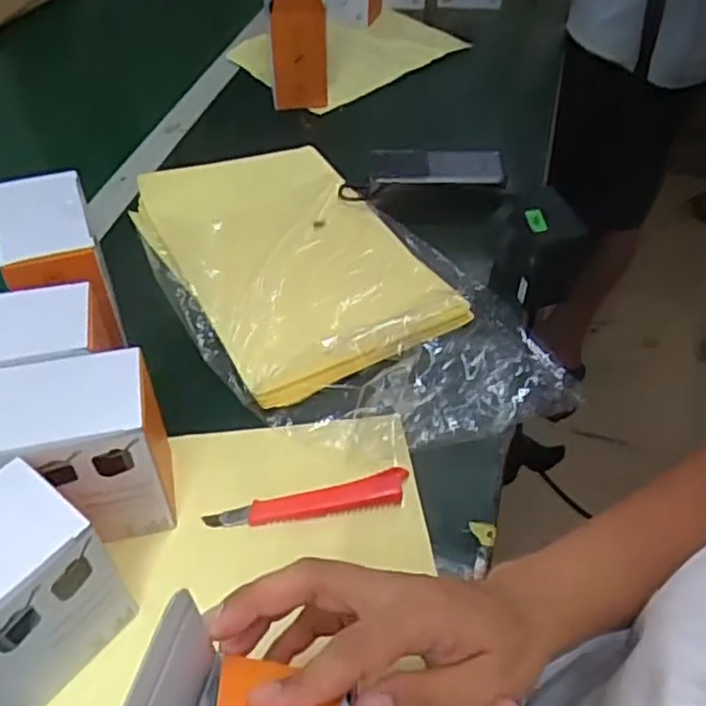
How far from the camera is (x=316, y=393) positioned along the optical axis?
0.521 meters

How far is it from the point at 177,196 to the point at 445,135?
0.497 metres

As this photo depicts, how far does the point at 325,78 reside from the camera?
33.40 inches

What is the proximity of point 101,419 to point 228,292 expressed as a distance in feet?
0.634

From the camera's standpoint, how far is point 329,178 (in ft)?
2.299

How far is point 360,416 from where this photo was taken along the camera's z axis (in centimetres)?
52.2

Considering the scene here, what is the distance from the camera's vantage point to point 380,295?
598mm

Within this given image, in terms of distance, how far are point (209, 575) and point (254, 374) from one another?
149mm

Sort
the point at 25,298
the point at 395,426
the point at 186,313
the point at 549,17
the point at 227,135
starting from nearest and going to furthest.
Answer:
the point at 25,298
the point at 395,426
the point at 186,313
the point at 227,135
the point at 549,17

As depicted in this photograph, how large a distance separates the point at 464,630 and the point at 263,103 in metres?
0.699

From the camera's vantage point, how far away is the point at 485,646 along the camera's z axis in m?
0.300

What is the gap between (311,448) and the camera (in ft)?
1.645

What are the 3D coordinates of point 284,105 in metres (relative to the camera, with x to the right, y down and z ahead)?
(-0.085, -0.306, 0.852)

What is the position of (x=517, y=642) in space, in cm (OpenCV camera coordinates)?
(7.5, 13.2, 31.4)

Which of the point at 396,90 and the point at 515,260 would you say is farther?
the point at 396,90

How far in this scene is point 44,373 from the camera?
40.6 centimetres

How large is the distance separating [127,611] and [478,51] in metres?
0.856

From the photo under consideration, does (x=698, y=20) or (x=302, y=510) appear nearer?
(x=302, y=510)

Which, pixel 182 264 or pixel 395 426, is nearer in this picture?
pixel 395 426

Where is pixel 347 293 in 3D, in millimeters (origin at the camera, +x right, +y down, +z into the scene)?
(-5, -53, 608)

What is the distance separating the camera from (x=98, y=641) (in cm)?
39.6

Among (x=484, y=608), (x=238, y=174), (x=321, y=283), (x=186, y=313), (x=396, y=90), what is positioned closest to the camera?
(x=484, y=608)

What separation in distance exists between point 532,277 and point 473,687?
0.372 metres
